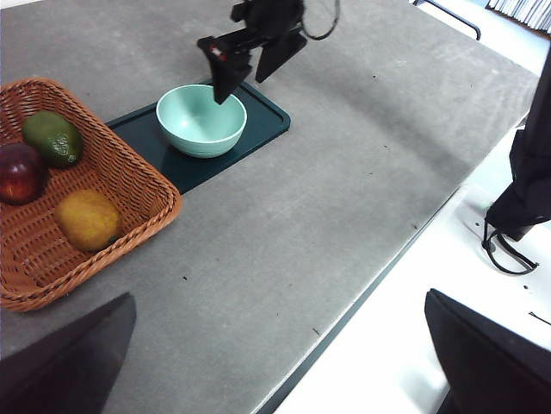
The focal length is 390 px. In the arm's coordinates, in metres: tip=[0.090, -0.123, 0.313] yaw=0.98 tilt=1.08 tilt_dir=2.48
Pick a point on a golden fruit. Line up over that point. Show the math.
Golden fruit: pixel (89, 220)
Where the gripper would land: below the image
Offset right in the image ≈ -0.173 m
Offset up in the image ≈ 0.197 m
Image right, in the arm's axes = (cos(yaw), sin(yaw)) = (cos(0.98), sin(0.98)) = (0.557, 0.830)
Image up, in the arm's axes = (-sin(yaw), cos(yaw)) = (-0.830, 0.557)
Move = offset right × image right + offset up × image up = -0.173 × (0.557, 0.830) + 0.197 × (-0.830, 0.557) = (-0.260, -0.034) m
Goal = tip + move = (0.090, -0.123) + (-0.260, -0.034) = (-0.170, -0.157) m
Length of the move = √((-0.260)² + (-0.034)²) = 0.262 m
Already lined up (within 0.02 m)? 0.262 ≥ 0.02, so no
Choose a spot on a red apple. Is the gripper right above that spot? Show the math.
Red apple: pixel (19, 172)
Where the gripper would land: below the image
Offset right in the image ≈ -0.257 m
Offset up in the image ≈ 0.244 m
Image right, in the arm's axes = (cos(yaw), sin(yaw)) = (cos(0.98), sin(0.98)) = (0.557, 0.830)
Image up, in the arm's axes = (-sin(yaw), cos(yaw)) = (-0.830, 0.557)
Move = offset right × image right + offset up × image up = -0.257 × (0.557, 0.830) + 0.244 × (-0.830, 0.557) = (-0.346, -0.077) m
Goal = tip + move = (0.090, -0.123) + (-0.346, -0.077) = (-0.256, -0.200) m
Length of the move = √((-0.346)² + (-0.077)²) = 0.354 m
Lined up (within 0.02 m)? 0.354 ≥ 0.02, so no
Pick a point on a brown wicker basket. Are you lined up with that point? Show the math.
Brown wicker basket: pixel (129, 172)
Where the gripper would land: below the image
Offset right in the image ≈ -0.152 m
Offset up in the image ≈ 0.274 m
Image right, in the arm's axes = (cos(yaw), sin(yaw)) = (cos(0.98), sin(0.98)) = (0.557, 0.830)
Image up, in the arm's axes = (-sin(yaw), cos(yaw)) = (-0.830, 0.557)
Move = offset right × image right + offset up × image up = -0.152 × (0.557, 0.830) + 0.274 × (-0.830, 0.557) = (-0.312, 0.026) m
Goal = tip + move = (0.090, -0.123) + (-0.312, 0.026) = (-0.222, -0.097) m
Length of the move = √((-0.312)² + 0.026²) = 0.313 m
Lined up (within 0.02 m)? 0.313 ≥ 0.02, so no
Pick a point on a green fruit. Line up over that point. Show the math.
Green fruit: pixel (53, 138)
Where the gripper would land: below the image
Offset right in the image ≈ -0.242 m
Offset up in the image ≈ 0.301 m
Image right, in the arm's axes = (cos(yaw), sin(yaw)) = (cos(0.98), sin(0.98)) = (0.557, 0.830)
Image up, in the arm's axes = (-sin(yaw), cos(yaw)) = (-0.830, 0.557)
Move = offset right × image right + offset up × image up = -0.242 × (0.557, 0.830) + 0.301 × (-0.830, 0.557) = (-0.385, -0.033) m
Goal = tip + move = (0.090, -0.123) + (-0.385, -0.033) = (-0.295, -0.156) m
Length of the move = √((-0.385)² + (-0.033)²) = 0.386 m
Already lined up (within 0.02 m)? 0.386 ≥ 0.02, so no
